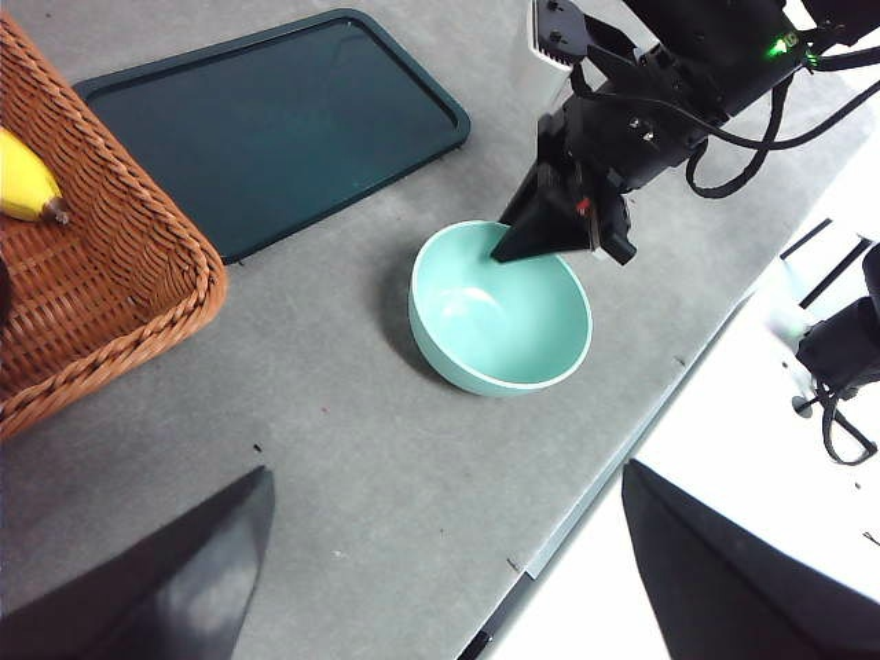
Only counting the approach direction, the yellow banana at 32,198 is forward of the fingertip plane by 223 millimeters.
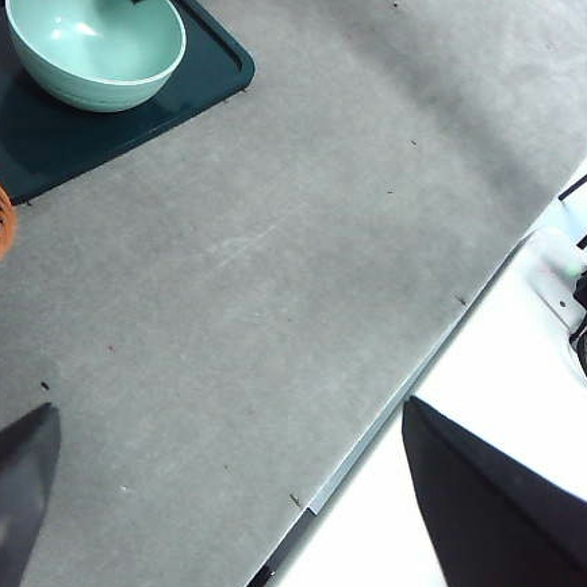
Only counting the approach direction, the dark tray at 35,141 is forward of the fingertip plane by 319 millimeters.
